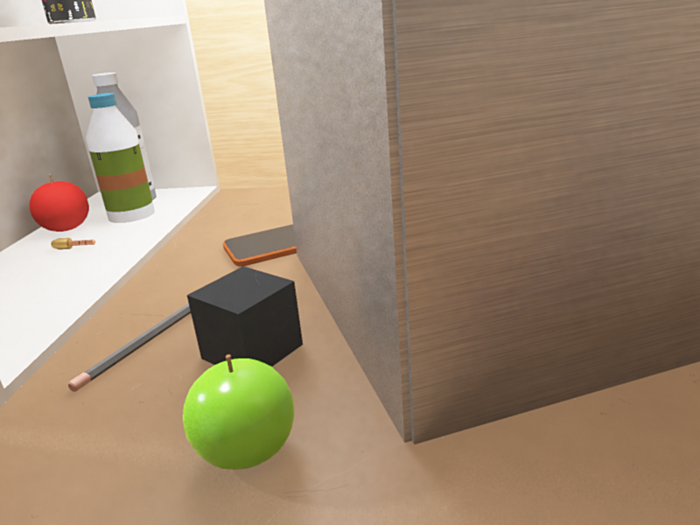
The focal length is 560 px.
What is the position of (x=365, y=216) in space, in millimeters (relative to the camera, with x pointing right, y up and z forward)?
(9, 26, 316)

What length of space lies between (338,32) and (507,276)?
158 mm

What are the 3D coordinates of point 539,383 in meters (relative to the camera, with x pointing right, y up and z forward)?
(0.115, -0.073, 0.339)

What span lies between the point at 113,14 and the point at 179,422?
0.609 metres

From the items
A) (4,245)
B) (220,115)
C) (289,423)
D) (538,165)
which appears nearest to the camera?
(538,165)

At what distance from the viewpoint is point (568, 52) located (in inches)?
10.28

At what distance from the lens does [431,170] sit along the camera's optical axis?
263 mm

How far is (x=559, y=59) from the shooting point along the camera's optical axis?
0.261 metres

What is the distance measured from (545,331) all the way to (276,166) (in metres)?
0.732

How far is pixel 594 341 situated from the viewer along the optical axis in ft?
1.114

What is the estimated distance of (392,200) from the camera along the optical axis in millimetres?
267

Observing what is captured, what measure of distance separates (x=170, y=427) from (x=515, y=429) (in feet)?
0.708

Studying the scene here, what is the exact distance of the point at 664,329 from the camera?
1.161ft

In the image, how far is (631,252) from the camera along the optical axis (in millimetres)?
321

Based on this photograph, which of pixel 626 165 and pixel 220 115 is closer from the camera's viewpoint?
pixel 626 165

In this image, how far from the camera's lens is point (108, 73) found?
28.47 inches

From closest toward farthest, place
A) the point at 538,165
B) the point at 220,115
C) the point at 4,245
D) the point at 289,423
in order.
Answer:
the point at 538,165, the point at 289,423, the point at 4,245, the point at 220,115

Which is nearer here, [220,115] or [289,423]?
[289,423]

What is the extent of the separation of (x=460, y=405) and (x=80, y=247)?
1.641ft

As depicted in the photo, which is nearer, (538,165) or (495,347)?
(538,165)

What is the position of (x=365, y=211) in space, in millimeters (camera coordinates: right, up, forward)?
(9, 29, 314)

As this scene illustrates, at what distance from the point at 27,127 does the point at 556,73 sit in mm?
671

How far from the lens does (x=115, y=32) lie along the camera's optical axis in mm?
750
